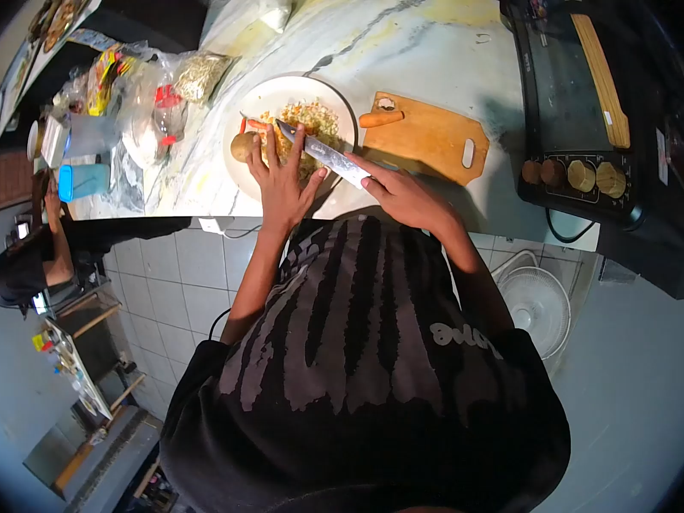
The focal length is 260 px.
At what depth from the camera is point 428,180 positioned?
45.6 centimetres

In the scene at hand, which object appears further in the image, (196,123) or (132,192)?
(132,192)

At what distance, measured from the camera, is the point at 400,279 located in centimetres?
30.1

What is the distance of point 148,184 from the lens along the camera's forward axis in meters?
0.508

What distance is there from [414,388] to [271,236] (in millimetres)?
328

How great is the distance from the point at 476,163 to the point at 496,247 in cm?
111.0

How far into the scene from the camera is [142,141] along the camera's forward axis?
0.423 meters

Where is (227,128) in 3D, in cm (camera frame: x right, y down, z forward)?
(-22.7, -26.1, 44.9)

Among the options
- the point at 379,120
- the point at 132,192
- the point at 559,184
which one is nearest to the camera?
the point at 559,184

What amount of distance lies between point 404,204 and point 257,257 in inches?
9.88

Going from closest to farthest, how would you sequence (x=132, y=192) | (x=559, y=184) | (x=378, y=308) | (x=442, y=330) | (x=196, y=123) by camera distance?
1. (x=442, y=330)
2. (x=378, y=308)
3. (x=559, y=184)
4. (x=196, y=123)
5. (x=132, y=192)

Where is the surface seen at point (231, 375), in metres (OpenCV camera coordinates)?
(-0.096, 0.103, 0.198)

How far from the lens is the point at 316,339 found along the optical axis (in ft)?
0.701

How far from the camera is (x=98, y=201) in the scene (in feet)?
1.752

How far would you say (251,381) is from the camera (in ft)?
0.603

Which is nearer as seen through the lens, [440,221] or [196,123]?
[440,221]

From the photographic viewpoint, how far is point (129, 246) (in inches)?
64.22

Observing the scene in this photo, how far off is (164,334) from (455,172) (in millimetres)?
2401

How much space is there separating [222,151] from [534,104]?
631 millimetres

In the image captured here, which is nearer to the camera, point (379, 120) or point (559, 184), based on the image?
point (559, 184)

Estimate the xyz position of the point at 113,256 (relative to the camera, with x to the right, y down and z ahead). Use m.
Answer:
(-2.002, -0.022, 1.667)

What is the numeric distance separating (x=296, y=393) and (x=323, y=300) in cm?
10.4

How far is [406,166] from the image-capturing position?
445 millimetres
